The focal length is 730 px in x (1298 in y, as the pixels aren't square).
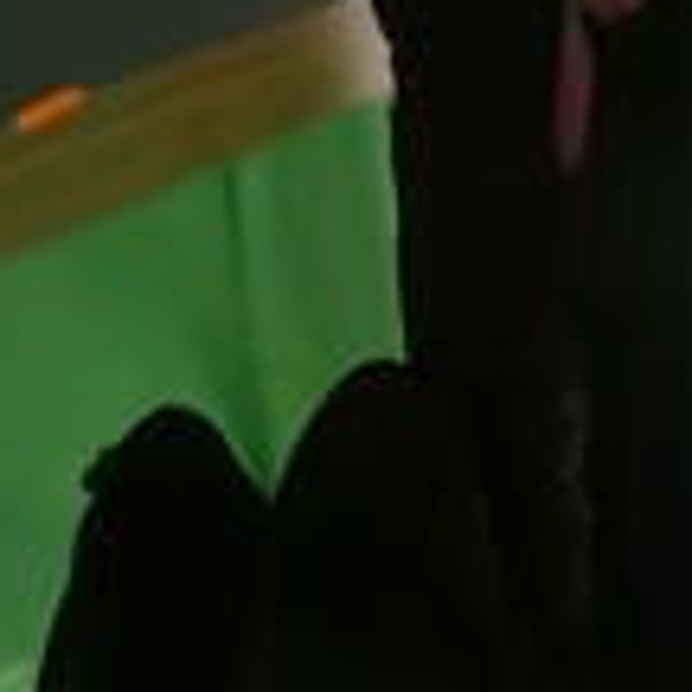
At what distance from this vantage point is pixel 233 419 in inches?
53.08

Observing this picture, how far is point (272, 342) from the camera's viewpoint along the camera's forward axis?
1380 mm

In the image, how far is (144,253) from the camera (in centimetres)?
129.8

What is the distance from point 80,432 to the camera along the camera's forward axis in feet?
3.951

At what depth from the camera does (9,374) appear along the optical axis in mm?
1156

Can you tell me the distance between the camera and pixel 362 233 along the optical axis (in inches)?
57.82

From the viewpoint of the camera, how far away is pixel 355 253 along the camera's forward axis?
4.792 feet

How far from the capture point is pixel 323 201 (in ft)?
4.737
